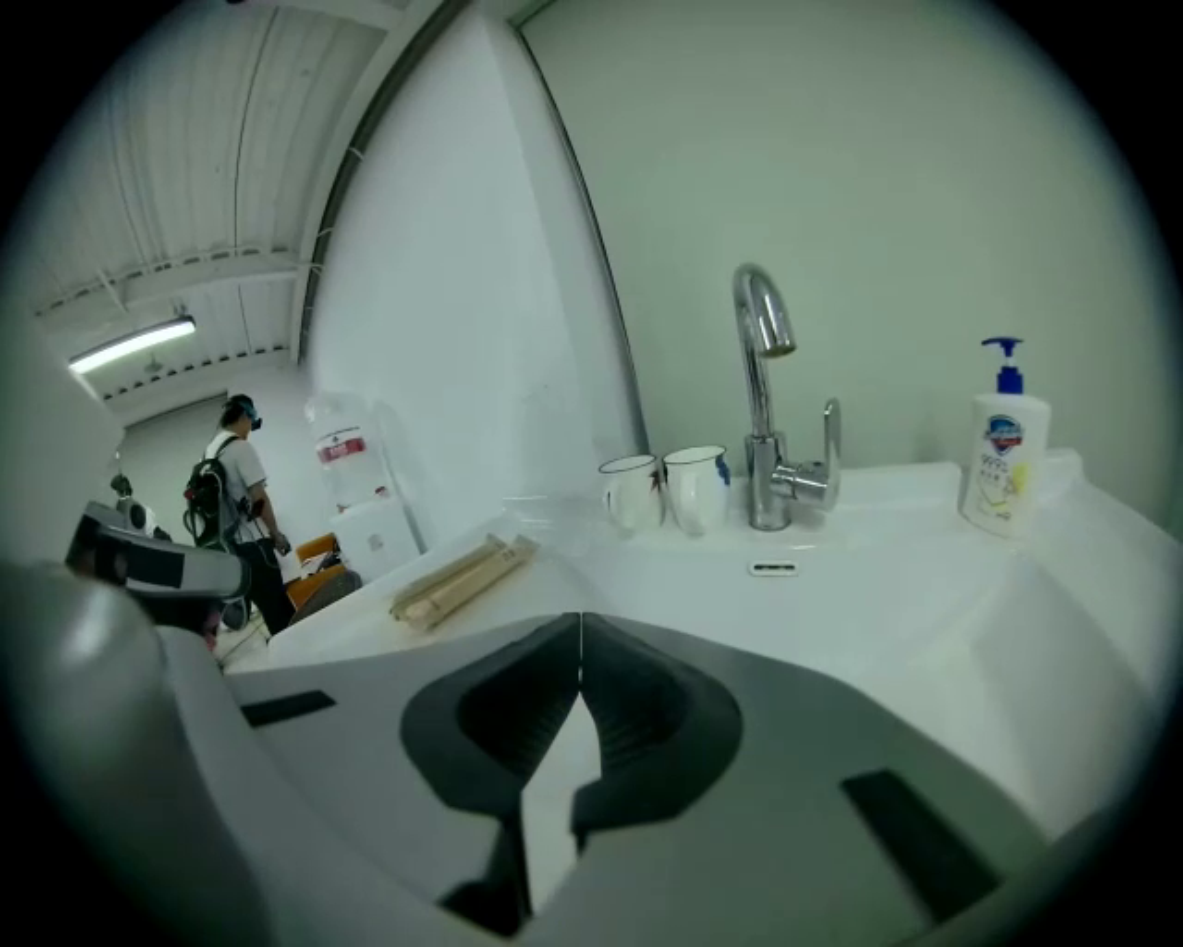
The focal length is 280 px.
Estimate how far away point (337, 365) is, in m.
1.317
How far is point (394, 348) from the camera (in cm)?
78.4
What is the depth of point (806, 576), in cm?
22.7
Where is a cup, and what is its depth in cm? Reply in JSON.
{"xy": [695, 474], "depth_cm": 28.8}
